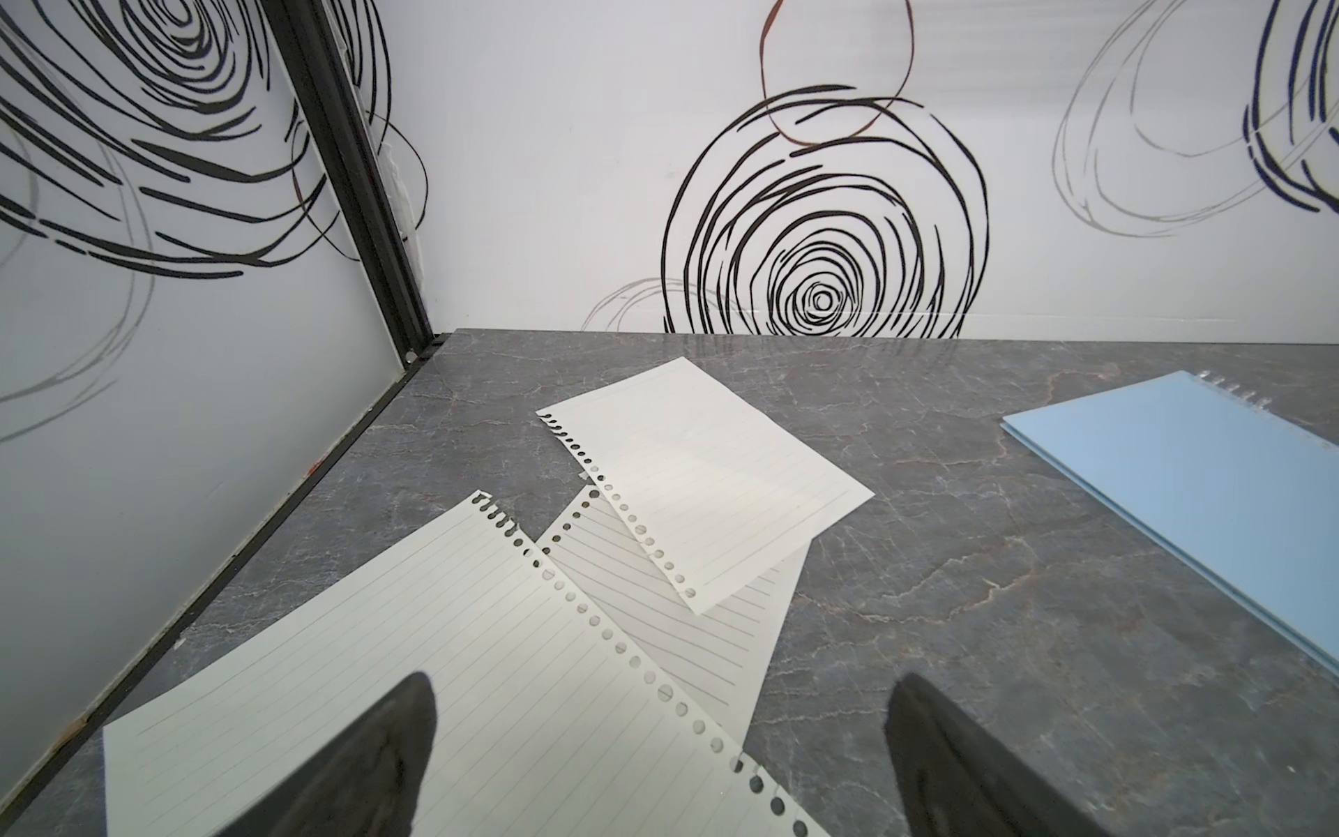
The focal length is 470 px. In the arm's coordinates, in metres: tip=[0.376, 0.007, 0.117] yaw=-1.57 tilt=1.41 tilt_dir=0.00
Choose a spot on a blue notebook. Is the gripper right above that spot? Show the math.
Blue notebook: at (1220, 478)
Spot straight below the gripper: below the image
Error right in the image ~ 0.353 m
Error up in the image ~ 0.174 m
Image right, in the arm's axes = (cos(yaw), sin(yaw)) = (cos(-1.57), sin(-1.57)) = (0.001, -1.000)
Image up, in the arm's axes = (-sin(yaw), cos(yaw)) = (1.000, 0.001)
Move = error right * image right + error up * image up = 0.353 * (0.001, -1.000) + 0.174 * (1.000, 0.001) = (0.174, -0.353) m
Goal = tip + move = (0.376, 0.007) + (0.174, -0.353) = (0.550, -0.346) m
Distance to move = sqrt(0.174**2 + (-0.353)**2) = 0.394 m
Lined up (within 0.02 m)? 0.394 >= 0.02, so no
